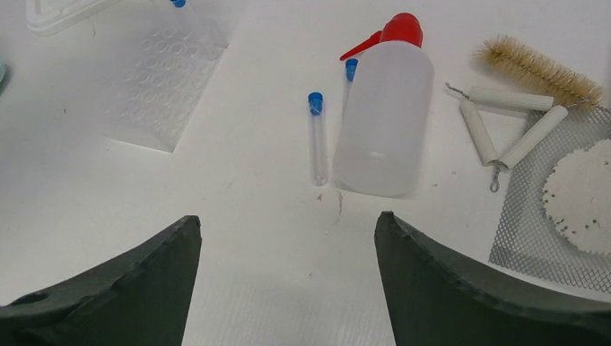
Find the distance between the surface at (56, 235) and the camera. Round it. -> about 13in
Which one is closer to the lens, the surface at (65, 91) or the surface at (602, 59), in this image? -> the surface at (602, 59)
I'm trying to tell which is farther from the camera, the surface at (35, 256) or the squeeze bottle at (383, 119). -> the surface at (35, 256)
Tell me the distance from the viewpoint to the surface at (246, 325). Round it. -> about 11in
